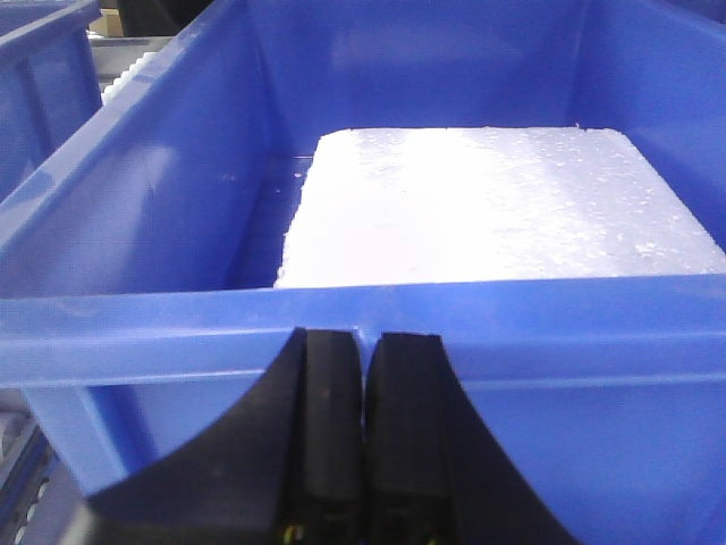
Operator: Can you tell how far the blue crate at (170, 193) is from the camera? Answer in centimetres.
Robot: approximately 28.3 centimetres
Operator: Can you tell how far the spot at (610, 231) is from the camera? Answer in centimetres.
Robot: approximately 33.5 centimetres
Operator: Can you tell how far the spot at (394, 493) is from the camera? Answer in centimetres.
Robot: approximately 7.4 centimetres
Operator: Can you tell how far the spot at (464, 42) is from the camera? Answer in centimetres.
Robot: approximately 53.0 centimetres
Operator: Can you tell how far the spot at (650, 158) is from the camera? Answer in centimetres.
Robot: approximately 40.0 centimetres
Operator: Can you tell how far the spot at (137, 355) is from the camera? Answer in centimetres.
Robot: approximately 11.7 centimetres
